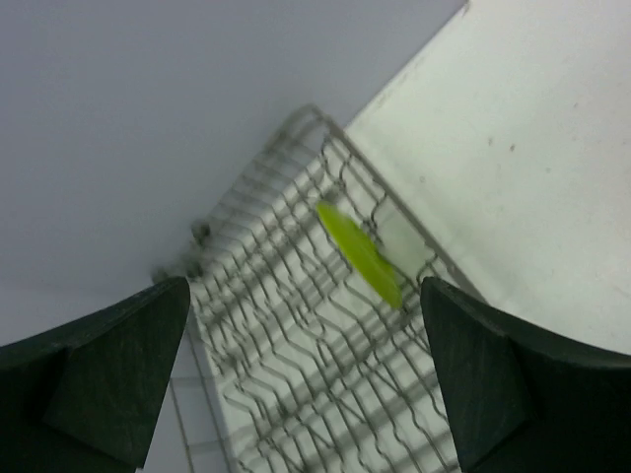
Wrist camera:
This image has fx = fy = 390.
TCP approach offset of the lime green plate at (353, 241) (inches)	5.9
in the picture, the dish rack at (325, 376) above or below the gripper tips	below
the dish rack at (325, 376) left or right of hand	right
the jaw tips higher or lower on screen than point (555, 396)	higher
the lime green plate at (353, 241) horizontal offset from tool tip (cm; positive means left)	-3.9
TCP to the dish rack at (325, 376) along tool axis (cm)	9.9
